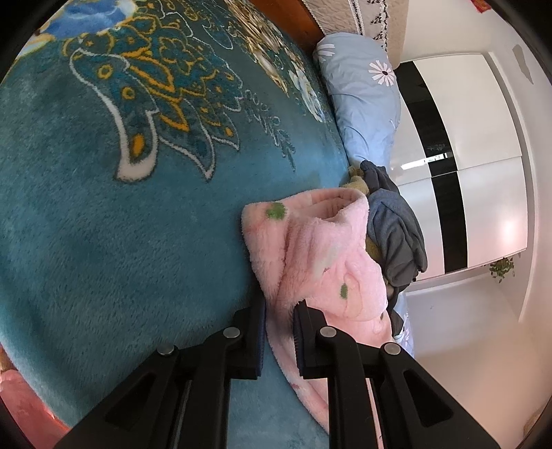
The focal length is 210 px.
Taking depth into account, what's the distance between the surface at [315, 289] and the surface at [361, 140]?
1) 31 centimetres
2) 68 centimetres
2
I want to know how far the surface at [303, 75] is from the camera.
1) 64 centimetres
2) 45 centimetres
2
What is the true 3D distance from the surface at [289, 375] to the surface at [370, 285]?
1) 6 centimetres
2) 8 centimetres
2
